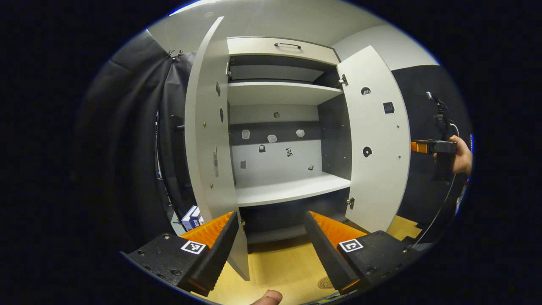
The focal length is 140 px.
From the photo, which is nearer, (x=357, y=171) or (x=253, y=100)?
(x=357, y=171)

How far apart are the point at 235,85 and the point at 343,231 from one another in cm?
51.1

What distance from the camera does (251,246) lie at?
1.713 ft

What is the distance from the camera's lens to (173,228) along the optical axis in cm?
62.7

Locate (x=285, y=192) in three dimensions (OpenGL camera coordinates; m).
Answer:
(0.057, -0.164, -0.502)

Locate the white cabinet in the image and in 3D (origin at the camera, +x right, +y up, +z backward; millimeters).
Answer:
[279, 127], at (48, 165, -704)

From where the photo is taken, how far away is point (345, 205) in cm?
51.8

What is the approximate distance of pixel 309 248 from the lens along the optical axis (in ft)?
1.55

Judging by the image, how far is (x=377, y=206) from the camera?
0.33 meters

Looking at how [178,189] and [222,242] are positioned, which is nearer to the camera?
[222,242]

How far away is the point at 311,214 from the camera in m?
0.13

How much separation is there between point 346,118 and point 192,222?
2.665 ft

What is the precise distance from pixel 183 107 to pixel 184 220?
0.69 metres

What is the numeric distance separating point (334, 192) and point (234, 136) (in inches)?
23.89

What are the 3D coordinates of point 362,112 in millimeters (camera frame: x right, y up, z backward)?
(337, 177, -390)

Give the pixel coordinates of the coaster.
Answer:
(325, 283)

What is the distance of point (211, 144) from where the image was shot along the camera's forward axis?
0.20m

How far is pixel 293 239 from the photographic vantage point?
55.8 centimetres

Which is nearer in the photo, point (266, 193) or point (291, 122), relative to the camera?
point (266, 193)
